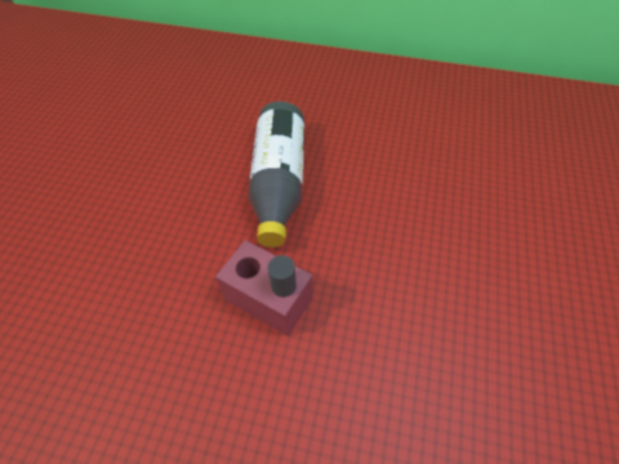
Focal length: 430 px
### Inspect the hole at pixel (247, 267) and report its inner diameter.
Approx. 2.4cm

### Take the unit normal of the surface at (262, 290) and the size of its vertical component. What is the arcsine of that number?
Approx. 90 degrees

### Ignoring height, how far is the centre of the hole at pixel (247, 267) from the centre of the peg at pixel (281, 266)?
Approx. 4.1cm

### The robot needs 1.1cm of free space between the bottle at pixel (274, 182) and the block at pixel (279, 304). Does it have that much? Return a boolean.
True

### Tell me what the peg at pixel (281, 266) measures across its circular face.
Approx. 2.4cm

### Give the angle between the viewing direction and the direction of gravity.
Approx. 35 degrees

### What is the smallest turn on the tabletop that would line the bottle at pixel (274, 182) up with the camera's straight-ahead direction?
Approx. 3 degrees

